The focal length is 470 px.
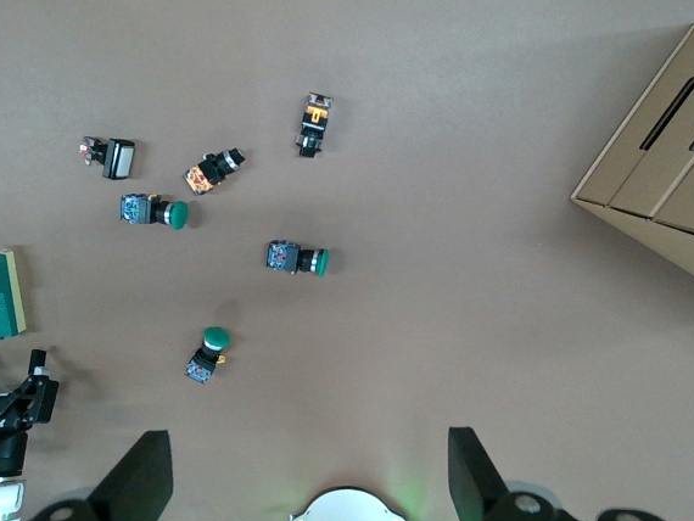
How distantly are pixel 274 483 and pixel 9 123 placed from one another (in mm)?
644

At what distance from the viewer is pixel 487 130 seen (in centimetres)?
60.1

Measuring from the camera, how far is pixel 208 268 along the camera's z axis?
654 mm

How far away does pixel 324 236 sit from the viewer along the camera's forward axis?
640 millimetres

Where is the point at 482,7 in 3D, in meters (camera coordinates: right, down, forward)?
(0.162, -0.302, 0.563)

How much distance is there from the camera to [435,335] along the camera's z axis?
676mm

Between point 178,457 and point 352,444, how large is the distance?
27.8 centimetres

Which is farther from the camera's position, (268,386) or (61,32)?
(268,386)

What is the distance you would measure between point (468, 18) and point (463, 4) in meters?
0.017

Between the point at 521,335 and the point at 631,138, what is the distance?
0.291 metres

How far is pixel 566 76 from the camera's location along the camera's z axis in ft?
1.910

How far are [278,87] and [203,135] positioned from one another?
0.115m

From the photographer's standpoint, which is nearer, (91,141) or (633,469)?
(91,141)

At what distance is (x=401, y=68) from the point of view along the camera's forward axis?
58.2 centimetres

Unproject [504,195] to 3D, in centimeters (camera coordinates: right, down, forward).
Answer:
(20.7, -8.6, 62.2)

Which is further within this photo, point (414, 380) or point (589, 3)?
point (414, 380)

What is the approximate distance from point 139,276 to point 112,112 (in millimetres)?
222

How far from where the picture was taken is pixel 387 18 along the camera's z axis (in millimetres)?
568

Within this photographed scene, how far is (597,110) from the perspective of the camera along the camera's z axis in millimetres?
592

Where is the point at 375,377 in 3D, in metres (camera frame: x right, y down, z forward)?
(0.042, 0.174, 0.695)

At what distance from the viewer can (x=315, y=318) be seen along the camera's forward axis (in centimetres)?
67.2
